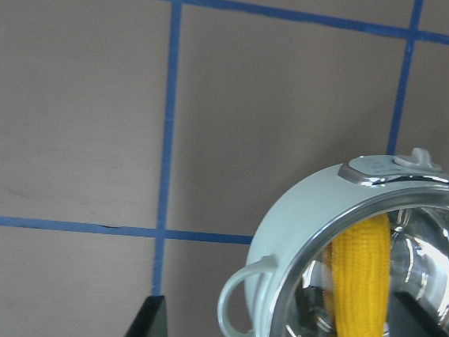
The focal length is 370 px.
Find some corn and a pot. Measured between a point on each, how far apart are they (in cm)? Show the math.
Corn: pixel (363, 281), depth ≈ 31.8 cm
Pot: pixel (307, 210), depth ≈ 27.6 cm
Offset across the image ≈ 8.6 cm
Depth offset = 31.8 − 27.6 = 4.2 cm
Total distance = √(offset across the image² + depth offset²) = √(8.6² + 4.2²) = 9.6 cm
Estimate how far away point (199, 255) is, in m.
0.40
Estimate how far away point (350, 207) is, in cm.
26.2
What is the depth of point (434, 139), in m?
0.40
